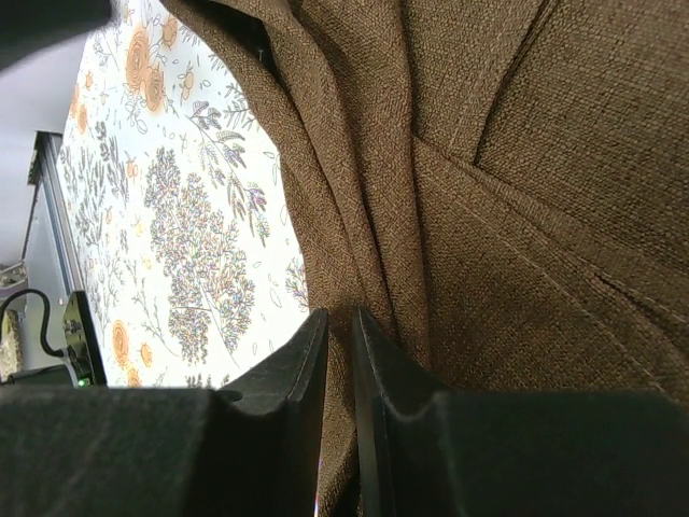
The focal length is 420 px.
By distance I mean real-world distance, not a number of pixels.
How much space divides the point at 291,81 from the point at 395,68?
4.3 cm

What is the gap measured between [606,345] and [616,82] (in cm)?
6.3

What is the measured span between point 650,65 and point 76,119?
1.557ft

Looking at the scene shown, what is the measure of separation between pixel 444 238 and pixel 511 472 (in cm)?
10.6

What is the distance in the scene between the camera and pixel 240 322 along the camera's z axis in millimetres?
219

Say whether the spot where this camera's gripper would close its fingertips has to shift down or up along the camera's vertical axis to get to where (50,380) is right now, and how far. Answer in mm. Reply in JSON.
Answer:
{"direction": "down", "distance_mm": 88}

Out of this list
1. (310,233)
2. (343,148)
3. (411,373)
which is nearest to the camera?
(411,373)

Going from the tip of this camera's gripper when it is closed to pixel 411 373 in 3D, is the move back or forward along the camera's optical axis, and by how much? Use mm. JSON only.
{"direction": "back", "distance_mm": 61}

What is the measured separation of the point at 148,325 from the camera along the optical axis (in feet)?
1.006

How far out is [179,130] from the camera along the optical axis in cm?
25.9

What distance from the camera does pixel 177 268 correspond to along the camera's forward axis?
10.59 inches

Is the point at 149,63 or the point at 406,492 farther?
the point at 149,63

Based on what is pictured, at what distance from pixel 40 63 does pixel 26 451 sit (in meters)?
0.543

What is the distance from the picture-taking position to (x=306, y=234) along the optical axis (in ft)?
0.547

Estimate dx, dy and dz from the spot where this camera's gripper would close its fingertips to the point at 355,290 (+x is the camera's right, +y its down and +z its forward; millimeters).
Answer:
(5, -10, -2)

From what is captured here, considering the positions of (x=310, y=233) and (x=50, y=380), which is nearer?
(x=310, y=233)

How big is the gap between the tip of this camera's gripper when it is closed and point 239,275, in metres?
0.087

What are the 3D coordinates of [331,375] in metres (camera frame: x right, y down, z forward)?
(-0.005, 0.041, 0.155)

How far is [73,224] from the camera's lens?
43.9cm

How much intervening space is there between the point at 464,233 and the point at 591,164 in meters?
0.038

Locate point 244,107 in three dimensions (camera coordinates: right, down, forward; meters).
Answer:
(-0.050, -0.077, 0.209)

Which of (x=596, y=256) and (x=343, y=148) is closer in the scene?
(x=596, y=256)

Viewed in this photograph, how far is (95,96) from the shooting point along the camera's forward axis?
37.2 cm

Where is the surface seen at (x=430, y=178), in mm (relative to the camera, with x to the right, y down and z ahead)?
(27, -27, 133)

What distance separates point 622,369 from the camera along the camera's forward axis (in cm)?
10.1

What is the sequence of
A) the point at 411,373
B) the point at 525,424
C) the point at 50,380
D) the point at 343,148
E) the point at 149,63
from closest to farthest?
the point at 525,424
the point at 411,373
the point at 343,148
the point at 149,63
the point at 50,380

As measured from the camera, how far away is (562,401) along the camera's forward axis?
3.3 cm
